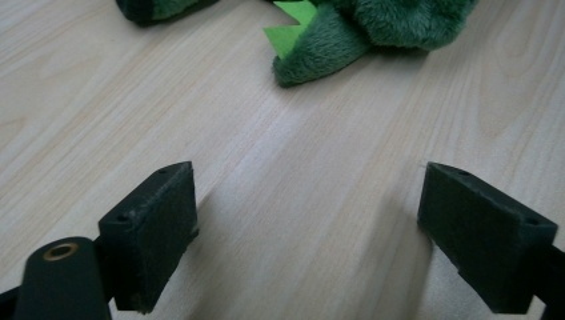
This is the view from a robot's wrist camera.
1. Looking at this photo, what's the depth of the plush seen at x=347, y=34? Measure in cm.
12.2 centimetres
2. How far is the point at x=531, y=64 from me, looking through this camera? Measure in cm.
13.6 centimetres
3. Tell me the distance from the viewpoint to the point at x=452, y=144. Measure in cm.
11.7 centimetres
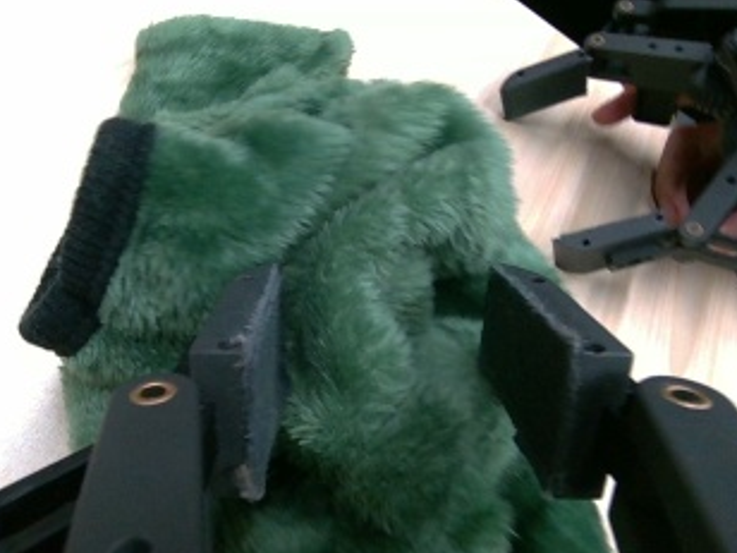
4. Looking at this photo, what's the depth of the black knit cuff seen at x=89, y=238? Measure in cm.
9.2 centimetres
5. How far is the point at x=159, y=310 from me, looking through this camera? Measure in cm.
9.5 centimetres
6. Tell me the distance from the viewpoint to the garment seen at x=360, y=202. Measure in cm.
10.7 centimetres
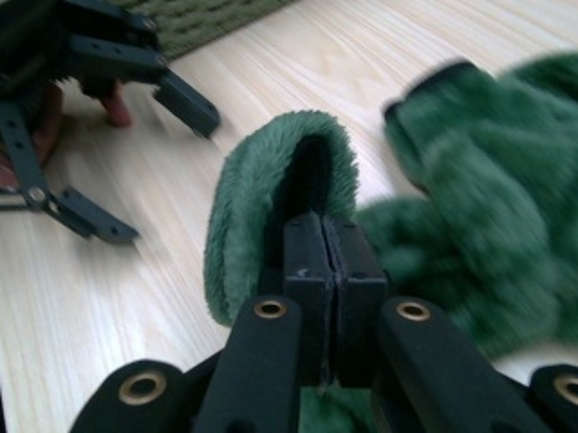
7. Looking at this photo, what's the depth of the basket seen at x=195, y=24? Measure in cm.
28.4 centimetres
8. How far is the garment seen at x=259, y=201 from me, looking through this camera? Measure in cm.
10.2 centimetres
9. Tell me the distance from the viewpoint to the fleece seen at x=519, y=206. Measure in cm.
13.8 centimetres
